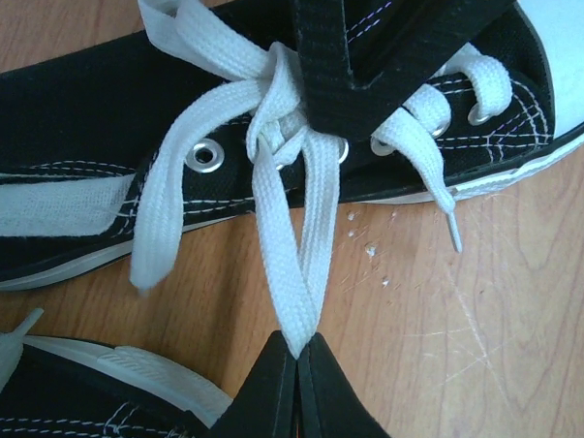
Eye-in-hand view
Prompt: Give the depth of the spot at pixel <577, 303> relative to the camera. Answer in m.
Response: 0.144

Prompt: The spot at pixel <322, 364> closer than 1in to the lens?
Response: no

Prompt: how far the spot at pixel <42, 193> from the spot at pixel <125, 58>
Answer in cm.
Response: 4.6

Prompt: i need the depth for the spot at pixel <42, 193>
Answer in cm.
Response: 10.6

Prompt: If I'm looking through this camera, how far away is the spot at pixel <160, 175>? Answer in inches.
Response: 3.6

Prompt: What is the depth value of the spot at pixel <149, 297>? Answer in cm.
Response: 13.5

